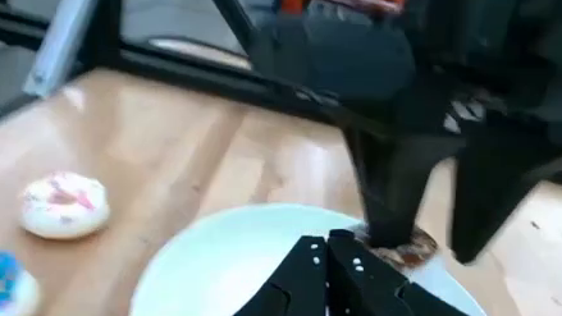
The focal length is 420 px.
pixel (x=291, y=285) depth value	7.2 centimetres
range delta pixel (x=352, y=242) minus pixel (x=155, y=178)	-22.5 centimetres
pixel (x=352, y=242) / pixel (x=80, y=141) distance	30.9 centimetres
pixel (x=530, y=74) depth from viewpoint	14.3 centimetres
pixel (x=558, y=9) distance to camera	12.8 centimetres
